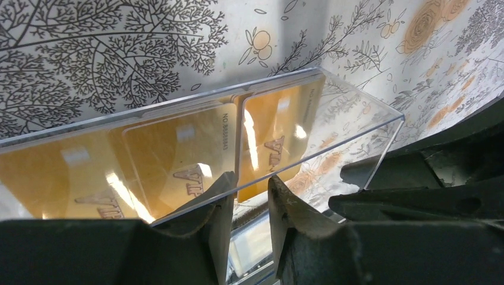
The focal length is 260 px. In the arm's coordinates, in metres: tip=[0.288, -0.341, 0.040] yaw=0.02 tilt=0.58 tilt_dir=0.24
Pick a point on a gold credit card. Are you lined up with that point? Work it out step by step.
Gold credit card: at (180, 148)
Where the gripper would land: (238, 163)
Error right in the image ≈ -0.031 m
Error up in the image ≈ 0.023 m
Image right, in the arm's axes = (cos(yaw), sin(yaw)) = (cos(0.02), sin(0.02)) = (1.000, 0.020)
Image up, in the arm's axes = (-sin(yaw), cos(yaw)) = (-0.020, 1.000)
Move = error right · image right + error up · image up = -0.031 · (1.000, 0.020) + 0.023 · (-0.020, 1.000) = (-0.031, 0.022) m
Goal = tip + move = (0.288, -0.341) + (-0.031, 0.022) = (0.257, -0.319) m
Distance to move = √((-0.031)² + 0.022²) = 0.038 m
Lined up (within 0.02 m)? 0.038 ≥ 0.02, so no
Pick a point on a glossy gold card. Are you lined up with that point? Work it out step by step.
Glossy gold card: at (62, 174)
Where the gripper would land: (238, 163)
Error right in the image ≈ -0.082 m
Error up in the image ≈ 0.031 m, after correcting for the viewing angle (in raw pixels, the point is below the landing spot)
Image right, in the arm's axes = (cos(yaw), sin(yaw)) = (cos(0.02), sin(0.02)) = (1.000, 0.020)
Image up, in the arm's axes = (-sin(yaw), cos(yaw)) = (-0.020, 1.000)
Move = error right · image right + error up · image up = -0.082 · (1.000, 0.020) + 0.031 · (-0.020, 1.000) = (-0.083, 0.029) m
Goal = tip + move = (0.288, -0.341) + (-0.083, 0.029) = (0.205, -0.312) m
Distance to move = √((-0.083)² + 0.029²) = 0.088 m
Lined up (within 0.02 m)? 0.088 ≥ 0.02, so no
